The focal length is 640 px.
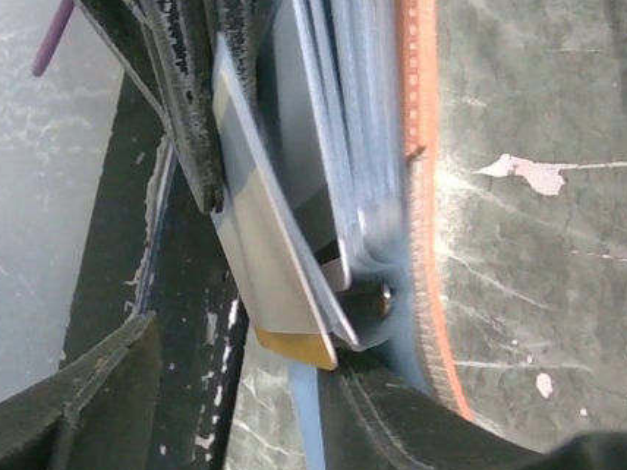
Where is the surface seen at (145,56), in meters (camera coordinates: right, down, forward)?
(-0.040, -0.043, 0.151)

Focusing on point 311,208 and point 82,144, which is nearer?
point 311,208

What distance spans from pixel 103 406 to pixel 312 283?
0.038 m

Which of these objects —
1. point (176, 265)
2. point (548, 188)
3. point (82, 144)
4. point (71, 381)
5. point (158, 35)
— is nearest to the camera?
point (71, 381)

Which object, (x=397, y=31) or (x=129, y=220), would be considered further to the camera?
(x=129, y=220)

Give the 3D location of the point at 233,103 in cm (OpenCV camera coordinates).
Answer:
(-1.5, -2.4, 11.6)

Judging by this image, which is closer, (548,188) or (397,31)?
(397,31)

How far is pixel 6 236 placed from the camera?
414mm

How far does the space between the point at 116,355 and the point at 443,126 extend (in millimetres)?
210

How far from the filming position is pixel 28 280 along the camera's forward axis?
0.390 m

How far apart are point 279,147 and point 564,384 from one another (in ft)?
0.522

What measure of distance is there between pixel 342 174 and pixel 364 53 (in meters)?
0.022

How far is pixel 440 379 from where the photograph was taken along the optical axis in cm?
10.0

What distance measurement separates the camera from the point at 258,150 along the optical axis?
111mm

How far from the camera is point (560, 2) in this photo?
277 millimetres

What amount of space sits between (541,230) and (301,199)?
16.1 centimetres

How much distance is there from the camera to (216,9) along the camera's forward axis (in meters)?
0.121

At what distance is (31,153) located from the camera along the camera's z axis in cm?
42.7

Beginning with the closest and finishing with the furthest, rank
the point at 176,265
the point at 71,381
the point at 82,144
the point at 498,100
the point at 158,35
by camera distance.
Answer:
1. the point at 71,381
2. the point at 158,35
3. the point at 498,100
4. the point at 176,265
5. the point at 82,144

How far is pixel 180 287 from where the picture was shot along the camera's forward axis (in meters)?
0.331

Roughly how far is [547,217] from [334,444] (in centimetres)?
17.3

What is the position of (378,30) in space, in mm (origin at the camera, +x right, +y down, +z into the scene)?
(11, -35, 112)

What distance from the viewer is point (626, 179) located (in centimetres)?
24.4
